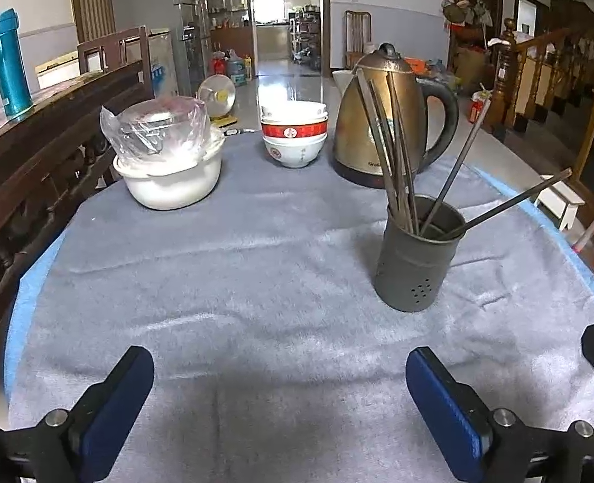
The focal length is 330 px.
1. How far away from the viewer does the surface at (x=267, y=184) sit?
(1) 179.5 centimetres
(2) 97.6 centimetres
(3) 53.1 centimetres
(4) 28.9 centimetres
3
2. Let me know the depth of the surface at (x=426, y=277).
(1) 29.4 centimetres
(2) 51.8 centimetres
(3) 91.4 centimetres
1
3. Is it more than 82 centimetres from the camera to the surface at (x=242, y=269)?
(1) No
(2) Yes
1
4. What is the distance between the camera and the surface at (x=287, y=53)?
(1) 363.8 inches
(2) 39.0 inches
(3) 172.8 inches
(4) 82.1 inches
3
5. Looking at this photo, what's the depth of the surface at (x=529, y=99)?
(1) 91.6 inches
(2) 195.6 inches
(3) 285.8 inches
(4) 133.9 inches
1
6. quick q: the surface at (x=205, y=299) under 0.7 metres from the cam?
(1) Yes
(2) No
1
